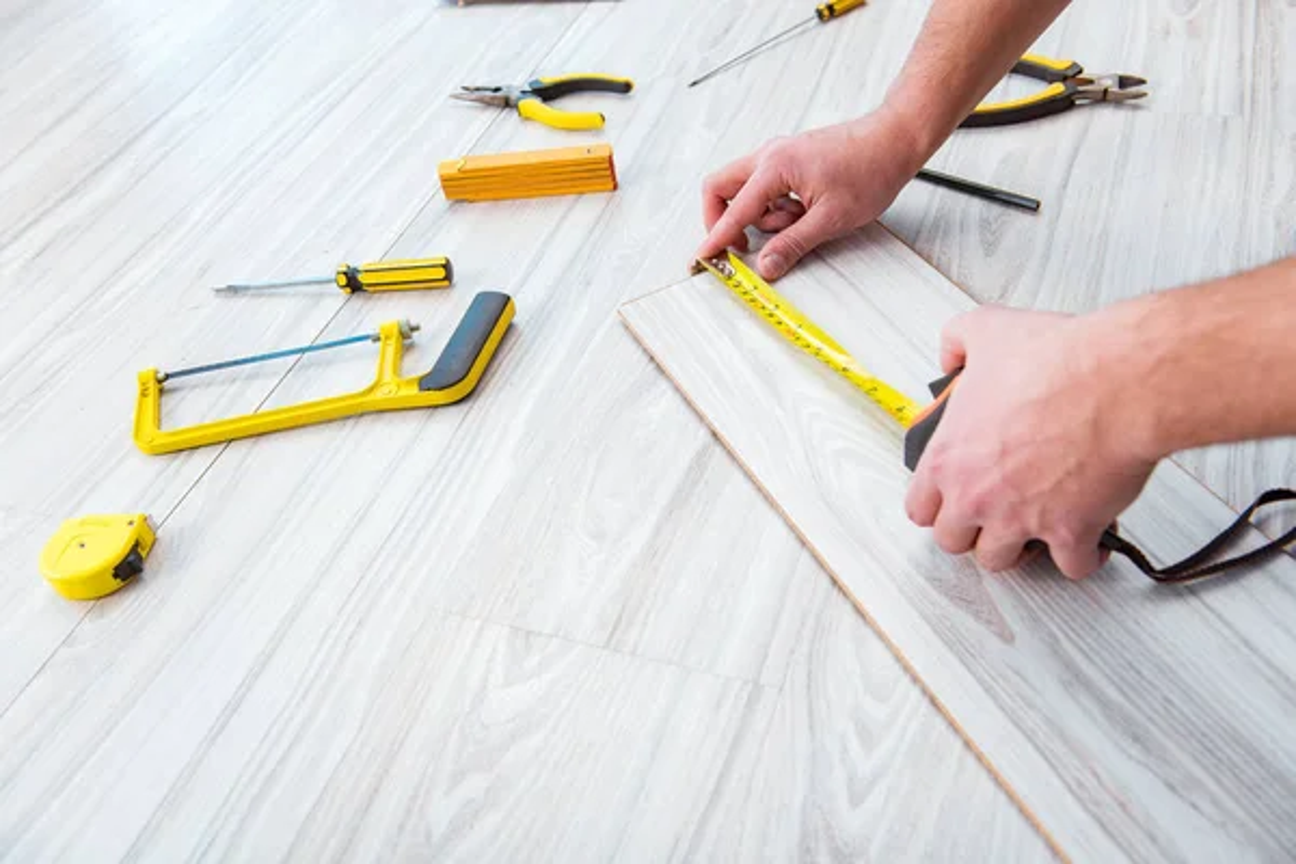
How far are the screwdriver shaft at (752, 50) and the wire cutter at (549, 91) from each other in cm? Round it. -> 20
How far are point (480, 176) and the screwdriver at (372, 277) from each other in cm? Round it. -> 14
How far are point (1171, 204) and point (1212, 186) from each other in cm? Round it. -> 4
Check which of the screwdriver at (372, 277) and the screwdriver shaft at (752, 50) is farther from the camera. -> screwdriver shaft
